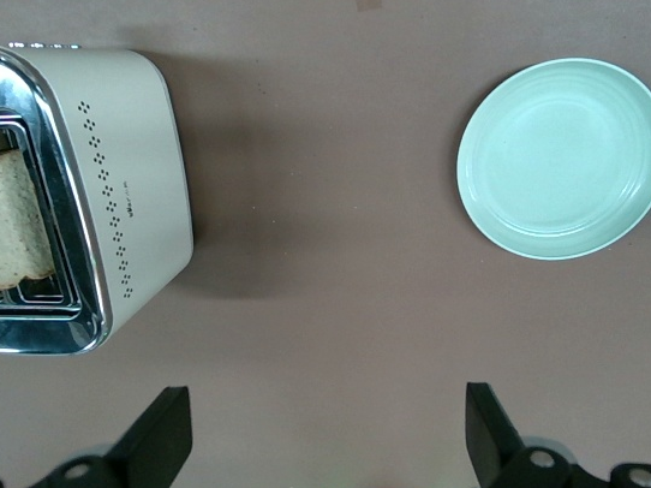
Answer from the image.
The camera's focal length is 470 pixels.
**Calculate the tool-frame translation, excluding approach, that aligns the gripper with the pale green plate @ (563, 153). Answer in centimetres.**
The gripper should go 21.1 centimetres right and 10.1 centimetres up.

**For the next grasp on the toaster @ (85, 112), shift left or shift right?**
Easy: left.

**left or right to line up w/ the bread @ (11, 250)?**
Confirmed: left.

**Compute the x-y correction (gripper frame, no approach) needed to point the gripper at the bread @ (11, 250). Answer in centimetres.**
To line the gripper up with the bread @ (11, 250) in its own frame, it should move 25.4 centimetres left and 2.2 centimetres up.

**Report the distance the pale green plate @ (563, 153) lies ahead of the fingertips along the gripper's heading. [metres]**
About 0.306 metres, forward only.

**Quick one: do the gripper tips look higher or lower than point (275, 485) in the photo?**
The gripper tips are higher in the photo.

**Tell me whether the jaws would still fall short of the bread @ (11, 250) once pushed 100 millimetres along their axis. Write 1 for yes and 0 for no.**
1

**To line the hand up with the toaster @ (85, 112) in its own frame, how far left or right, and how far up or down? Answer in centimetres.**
The alignment correction needed for the toaster @ (85, 112) in the tool frame is 19.9 centimetres left and 12.6 centimetres up.

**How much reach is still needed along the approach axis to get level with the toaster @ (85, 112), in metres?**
0.198 metres or so.

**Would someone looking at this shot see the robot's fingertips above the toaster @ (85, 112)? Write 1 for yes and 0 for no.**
0.

